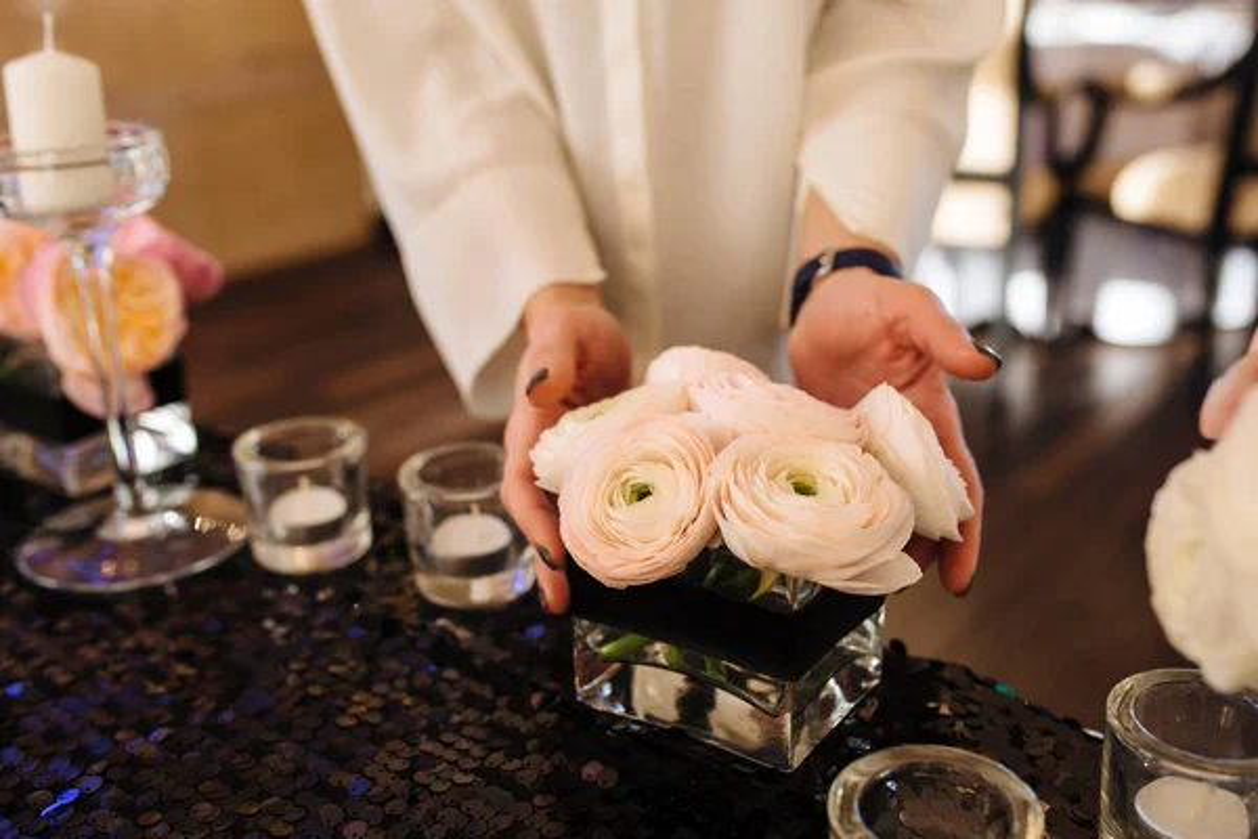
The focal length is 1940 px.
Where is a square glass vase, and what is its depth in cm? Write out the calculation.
Location: (728, 661)
Edge pixels: (573, 644), (879, 676)
Size in the image = √((879 - 573)² + (676 - 644)²) = 308 px
Actual size ≈ 12.2 cm
Depth = focal length · actual size / size in the image = 1940 · 12.2 / 308 = 76.8 cm
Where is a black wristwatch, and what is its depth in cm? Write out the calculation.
Location: (837, 265)
Edge pixels: (791, 288), (885, 254)
Size in the image = √((885 - 791)² + (288 - 254)²) = 100 px
Actual size ≈ 4.7 cm
Depth = focal length · actual size / size in the image = 1940 · 4.7 / 100 = 91.2 cm
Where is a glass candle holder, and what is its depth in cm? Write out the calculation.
Location: (462, 527)
Edge pixels: (439, 447), (487, 607)
Size in the image = √((487 - 439)² + (607 - 447)²) = 167 px
Actual size ≈ 7.7 cm
Depth = focal length · actual size / size in the image = 1940 · 7.7 / 167 = 89.4 cm
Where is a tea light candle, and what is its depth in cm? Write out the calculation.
Location: (468, 535)
Edge pixels: (428, 542), (510, 531)
Size in the image = √((510 - 428)² + (542 - 531)²) = 83 px
Actual size ≈ 3.8 cm
Depth = focal length · actual size / size in the image = 1940 · 3.8 / 83 = 88.8 cm
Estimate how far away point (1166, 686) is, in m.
0.72
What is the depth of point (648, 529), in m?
0.73
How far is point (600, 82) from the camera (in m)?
1.00
